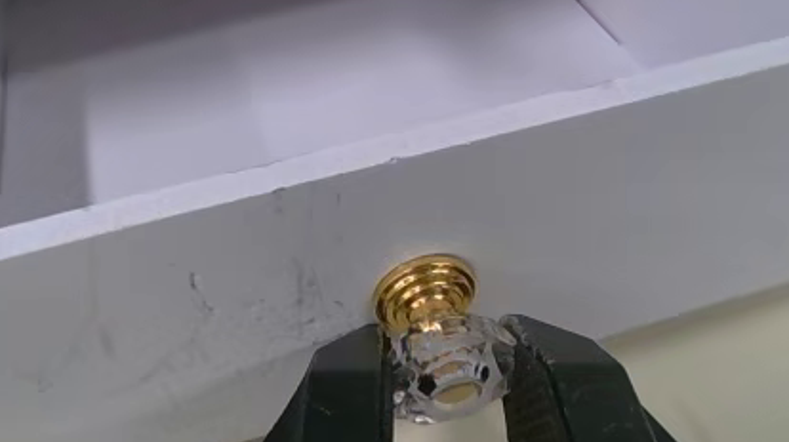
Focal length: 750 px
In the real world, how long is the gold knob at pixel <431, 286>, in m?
0.013 m.
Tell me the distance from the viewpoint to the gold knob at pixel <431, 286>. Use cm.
9.3 cm.
